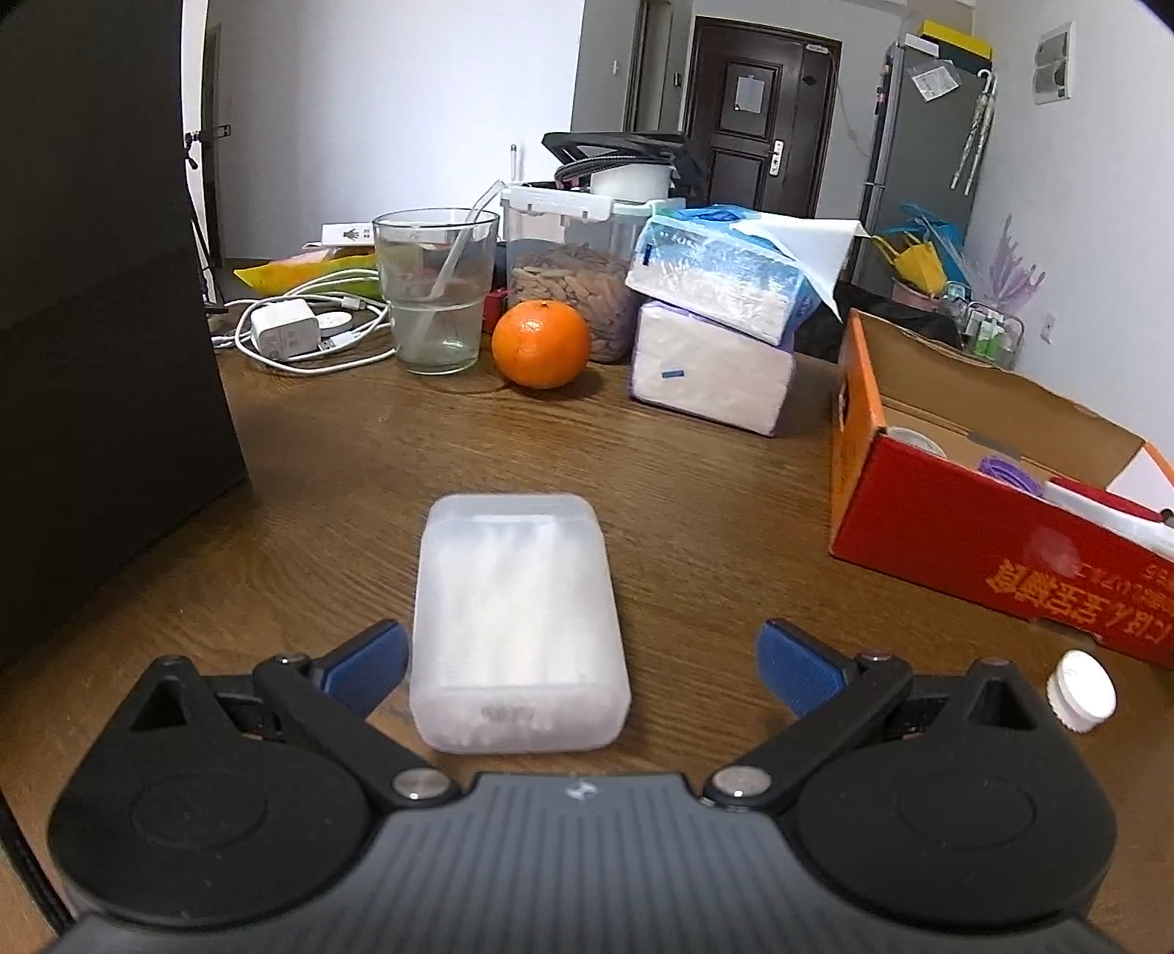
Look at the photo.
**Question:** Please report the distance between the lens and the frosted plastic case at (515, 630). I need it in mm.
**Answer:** Around 157 millimeters.

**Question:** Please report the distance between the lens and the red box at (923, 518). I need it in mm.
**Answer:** Around 215 millimeters.

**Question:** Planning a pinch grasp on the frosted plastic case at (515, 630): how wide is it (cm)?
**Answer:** Roughly 6.2 centimeters.

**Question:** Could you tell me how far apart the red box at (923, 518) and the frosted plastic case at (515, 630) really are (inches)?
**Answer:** Roughly 7.3 inches in a straight line.

